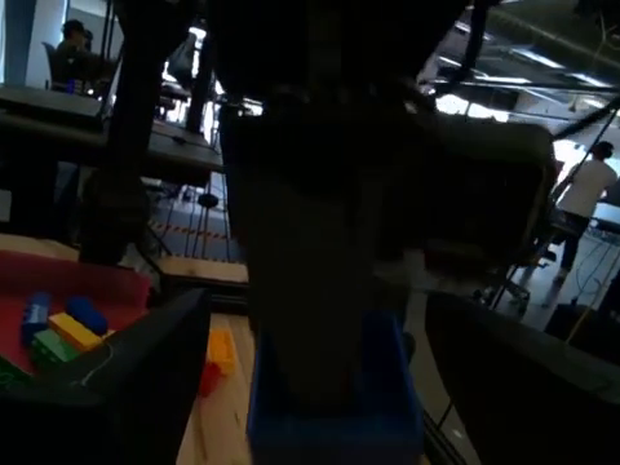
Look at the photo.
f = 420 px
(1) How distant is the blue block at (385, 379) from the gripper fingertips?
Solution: 2.5 cm
